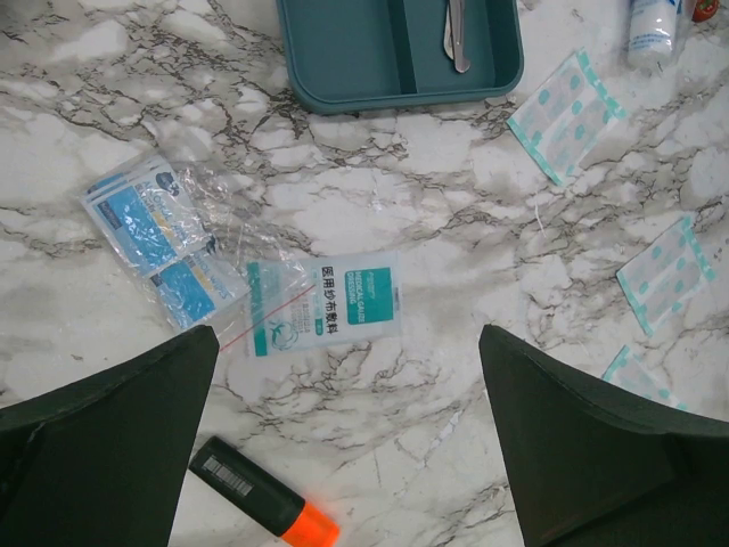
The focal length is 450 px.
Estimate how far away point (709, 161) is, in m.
0.38
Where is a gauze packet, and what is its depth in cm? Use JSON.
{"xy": [326, 302], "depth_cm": 29.1}
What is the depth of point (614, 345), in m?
0.36
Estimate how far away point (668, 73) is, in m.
0.36
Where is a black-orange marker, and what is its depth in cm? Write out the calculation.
Location: (263, 496)
Opposite edges: (252, 518), (278, 481)
Size in the image = √((278 − 252)² + (518 − 481)²) = 45 px
True size ≈ 2.6 cm
Distance from the camera = focal length × true size / size in the image = 450 × 2.6 / 45 = 26.0 cm
